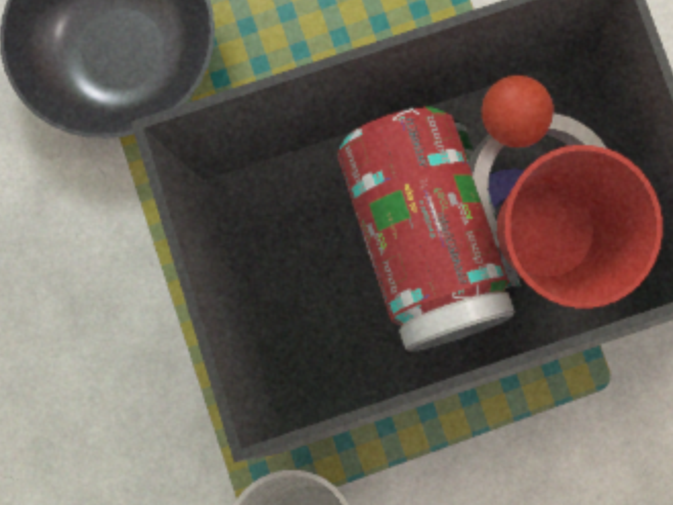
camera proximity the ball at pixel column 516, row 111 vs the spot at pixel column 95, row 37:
The ball at pixel column 516, row 111.
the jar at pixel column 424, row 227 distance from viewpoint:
72.9 cm.
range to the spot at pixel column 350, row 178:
75.8 cm.
